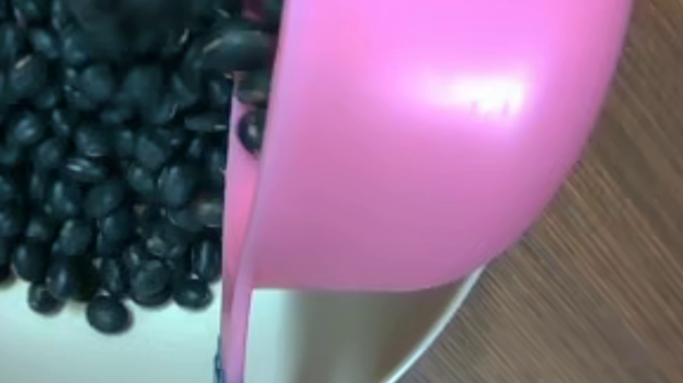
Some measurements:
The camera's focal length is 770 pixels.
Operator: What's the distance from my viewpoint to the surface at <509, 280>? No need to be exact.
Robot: 11 in.
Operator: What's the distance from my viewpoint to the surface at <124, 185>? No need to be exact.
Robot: 7 in.
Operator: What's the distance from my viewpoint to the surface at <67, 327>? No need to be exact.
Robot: 7 in.
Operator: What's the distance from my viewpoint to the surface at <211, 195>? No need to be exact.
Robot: 7 in.
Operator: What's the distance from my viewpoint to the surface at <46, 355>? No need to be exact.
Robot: 7 in.
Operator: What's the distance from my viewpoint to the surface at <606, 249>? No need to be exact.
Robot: 11 in.
